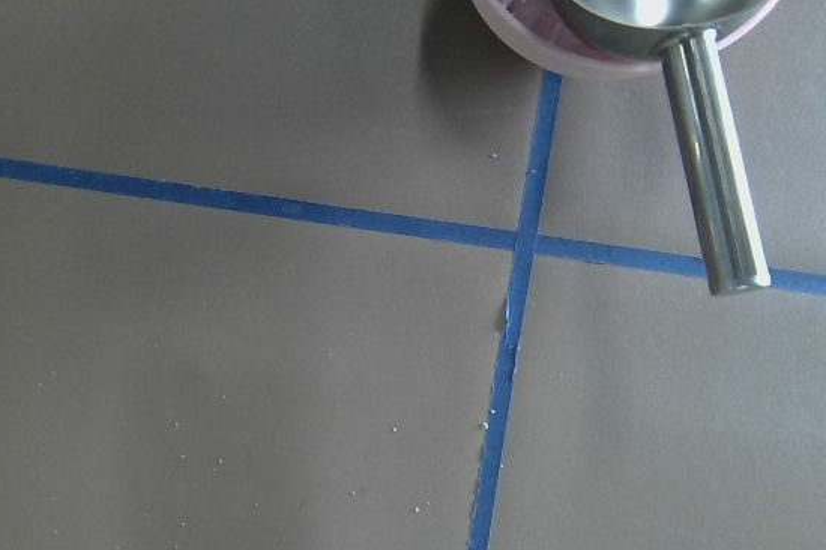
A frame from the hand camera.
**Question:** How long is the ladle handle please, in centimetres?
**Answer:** It's about 9.5 cm long.

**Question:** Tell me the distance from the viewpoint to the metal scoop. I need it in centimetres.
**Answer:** The camera is 26.0 cm from the metal scoop.

